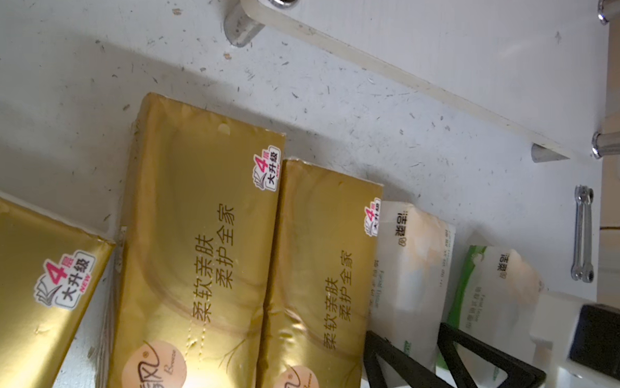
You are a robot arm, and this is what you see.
Q: distance between the spot at 33,319 and the gold tissue packs at 187,255 (cm)? No need to be exact. Say it as you would aloud. Seven centimetres
The spot at 139,28 vs the gold tissue packs at 187,255, which is nearer the lens? The gold tissue packs at 187,255
From this vantage point, how far off is the spot at 33,319 (cm)? No need to be exact. Say it as you would aloud. Thirteen centimetres
Has the spot at 372,110 got more than 20 centimetres of space between it and the camera? Yes
What's the camera depth reading for the spot at 436,92 (cm)? No need to be exact. Say it as you would aloud. Thirty-two centimetres
